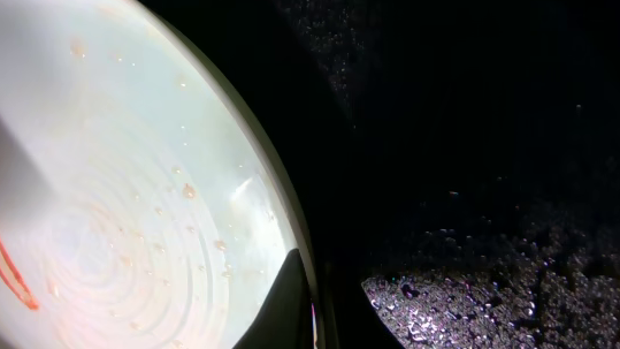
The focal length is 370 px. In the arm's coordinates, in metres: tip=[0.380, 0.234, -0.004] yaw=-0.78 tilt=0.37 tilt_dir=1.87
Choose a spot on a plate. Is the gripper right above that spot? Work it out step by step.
Plate: pixel (138, 166)
Where the gripper would land: (317, 255)
Gap right in the picture ≈ -0.054 m
Gap up in the picture ≈ 0.022 m
Picture right, in the arm's axes = (cos(yaw), sin(yaw)) = (cos(-0.78), sin(-0.78)) = (0.711, -0.703)
Picture up, in the arm's axes = (-sin(yaw), cos(yaw)) = (0.703, 0.711)
Move = gap right × picture right + gap up × picture up = -0.054 × (0.711, -0.703) + 0.022 × (0.703, 0.711) = (-0.023, 0.054) m
Target = tip + move = (0.380, 0.234) + (-0.023, 0.054) = (0.357, 0.288) m
Length of the move = √((-0.023)² + 0.054²) = 0.059 m
Lined up (within 0.02 m)? 0.059 ≥ 0.02, so no
